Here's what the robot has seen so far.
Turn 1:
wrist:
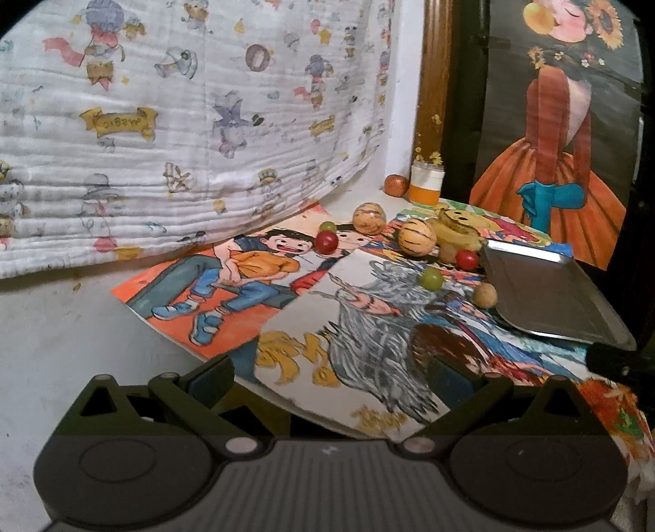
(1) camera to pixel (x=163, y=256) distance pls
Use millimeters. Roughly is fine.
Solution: 286 millimeters
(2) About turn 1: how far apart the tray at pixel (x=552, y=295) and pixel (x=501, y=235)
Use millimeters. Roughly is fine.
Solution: 207 millimeters
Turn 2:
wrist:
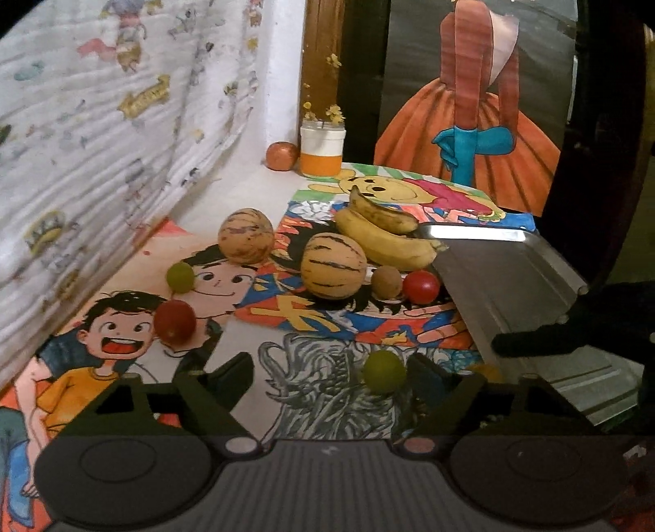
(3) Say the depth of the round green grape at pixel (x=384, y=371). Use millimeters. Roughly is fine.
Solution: 165 millimeters
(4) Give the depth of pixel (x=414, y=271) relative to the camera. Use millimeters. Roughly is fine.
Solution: 247 millimeters
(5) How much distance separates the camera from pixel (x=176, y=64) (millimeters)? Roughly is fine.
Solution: 206 millimeters
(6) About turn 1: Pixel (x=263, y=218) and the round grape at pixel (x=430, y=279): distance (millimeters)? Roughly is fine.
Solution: 225 millimeters
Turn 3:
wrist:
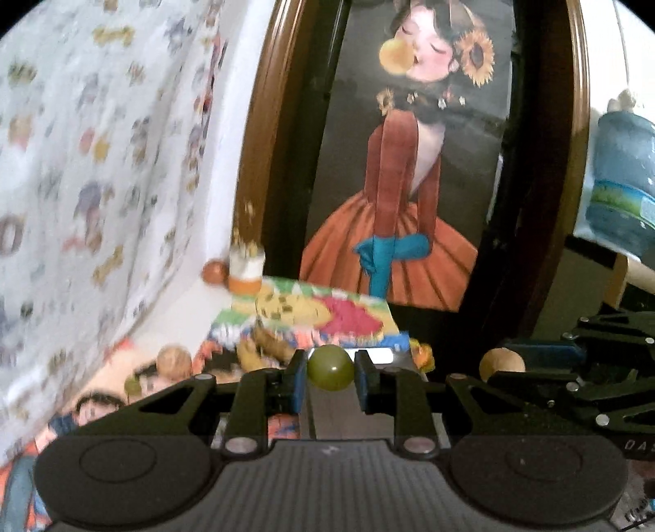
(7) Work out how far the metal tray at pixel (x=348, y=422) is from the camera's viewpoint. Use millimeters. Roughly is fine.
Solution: 379 millimeters
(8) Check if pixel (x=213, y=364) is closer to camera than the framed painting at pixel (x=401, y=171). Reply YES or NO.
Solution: YES
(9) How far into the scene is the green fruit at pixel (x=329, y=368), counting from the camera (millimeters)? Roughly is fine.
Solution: 135 millimeters
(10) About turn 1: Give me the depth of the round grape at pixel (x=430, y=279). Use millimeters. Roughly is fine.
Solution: 318 millimeters
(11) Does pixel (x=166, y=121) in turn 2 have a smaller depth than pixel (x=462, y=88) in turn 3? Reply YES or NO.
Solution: YES
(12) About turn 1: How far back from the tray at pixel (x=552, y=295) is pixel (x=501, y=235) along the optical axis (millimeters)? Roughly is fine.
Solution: 175 millimeters
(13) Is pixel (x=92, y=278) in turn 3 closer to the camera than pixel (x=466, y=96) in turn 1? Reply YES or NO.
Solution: YES
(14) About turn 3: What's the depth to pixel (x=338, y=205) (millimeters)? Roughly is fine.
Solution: 928 millimeters
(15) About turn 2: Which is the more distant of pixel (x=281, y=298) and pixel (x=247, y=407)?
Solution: pixel (x=281, y=298)
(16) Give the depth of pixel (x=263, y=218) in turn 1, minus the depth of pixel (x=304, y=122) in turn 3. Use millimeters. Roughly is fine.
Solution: -444 millimeters
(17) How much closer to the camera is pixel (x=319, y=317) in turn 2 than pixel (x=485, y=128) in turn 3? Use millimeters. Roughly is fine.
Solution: 611 millimeters
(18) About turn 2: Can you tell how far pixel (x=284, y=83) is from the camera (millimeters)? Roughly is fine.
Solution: 531 millimeters
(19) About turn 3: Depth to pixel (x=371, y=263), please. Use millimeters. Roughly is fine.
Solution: 996 millimeters
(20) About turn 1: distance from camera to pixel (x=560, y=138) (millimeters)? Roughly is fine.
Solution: 686 millimeters
